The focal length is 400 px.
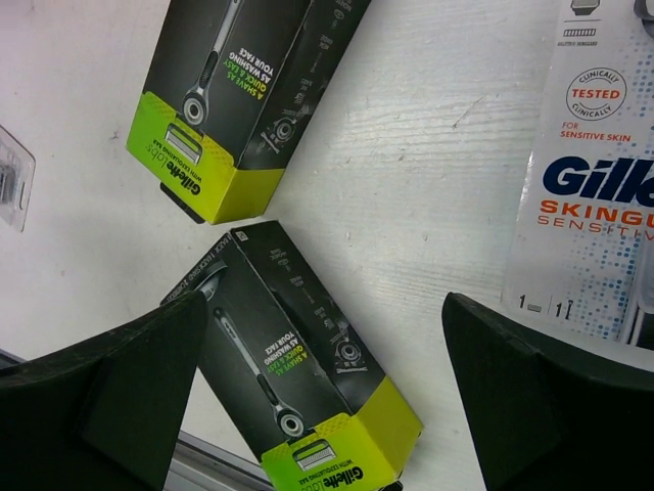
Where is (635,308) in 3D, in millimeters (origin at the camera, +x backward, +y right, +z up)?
(-185, 144, -30)

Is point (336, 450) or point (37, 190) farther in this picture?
point (37, 190)

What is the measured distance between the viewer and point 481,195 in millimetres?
233

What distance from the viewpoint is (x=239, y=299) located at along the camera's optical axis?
26.2 centimetres

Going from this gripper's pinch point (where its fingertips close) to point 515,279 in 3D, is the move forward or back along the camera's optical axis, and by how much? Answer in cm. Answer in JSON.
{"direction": "forward", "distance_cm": 6.0}

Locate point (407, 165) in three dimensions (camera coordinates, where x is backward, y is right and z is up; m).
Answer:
(-0.251, 0.051, 0.049)

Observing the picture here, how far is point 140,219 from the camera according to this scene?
37.7 cm

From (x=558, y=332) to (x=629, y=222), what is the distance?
7.3cm

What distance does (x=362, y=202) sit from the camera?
269 mm

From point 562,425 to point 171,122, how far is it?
26.7cm

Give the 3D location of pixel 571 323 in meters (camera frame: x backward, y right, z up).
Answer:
(-0.199, 0.123, -0.040)

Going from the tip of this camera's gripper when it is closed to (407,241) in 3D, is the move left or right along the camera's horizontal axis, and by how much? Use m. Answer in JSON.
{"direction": "right", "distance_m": 0.056}

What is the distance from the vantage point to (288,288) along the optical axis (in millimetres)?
260

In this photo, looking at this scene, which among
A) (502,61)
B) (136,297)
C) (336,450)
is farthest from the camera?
(136,297)

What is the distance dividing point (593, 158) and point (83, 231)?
45.1 cm

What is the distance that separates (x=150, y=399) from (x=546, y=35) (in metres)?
0.240

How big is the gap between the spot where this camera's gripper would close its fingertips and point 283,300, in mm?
106

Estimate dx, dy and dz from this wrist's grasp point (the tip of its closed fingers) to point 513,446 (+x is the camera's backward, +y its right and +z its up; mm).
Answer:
(59, 46, -27)

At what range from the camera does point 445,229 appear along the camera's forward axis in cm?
24.6

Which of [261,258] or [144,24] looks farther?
[144,24]

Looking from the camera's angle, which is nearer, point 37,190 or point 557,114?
point 557,114

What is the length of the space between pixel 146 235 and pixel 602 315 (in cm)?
35.6

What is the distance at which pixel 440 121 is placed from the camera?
0.778ft

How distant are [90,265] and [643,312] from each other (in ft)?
1.535

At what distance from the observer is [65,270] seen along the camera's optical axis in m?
0.452

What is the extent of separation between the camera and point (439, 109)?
0.236 m

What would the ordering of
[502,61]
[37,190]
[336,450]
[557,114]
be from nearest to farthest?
[557,114] → [502,61] → [336,450] → [37,190]
